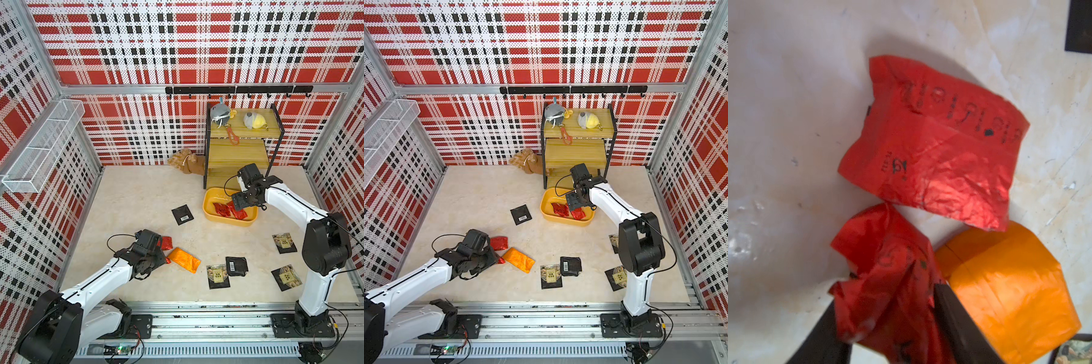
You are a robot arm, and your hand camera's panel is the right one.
**How far away does pixel <844, 76> sit from the point where this was shot?**
I'd say 0.091 meters.

**Of the orange foil sachet at <1009, 284> and the flat red sachet at <933, 148>, which is a longer way from the camera?**
The orange foil sachet is further.

**Tell me the distance from the viewpoint to pixel <827, 233>.**
Pixel <827, 233> sits about 0.098 meters away.

**Give me the depth of pixel <1044, 103>.**
Around 0.147 meters.

**Distance of pixel <957, 118> from the lens?**
Around 0.085 meters.

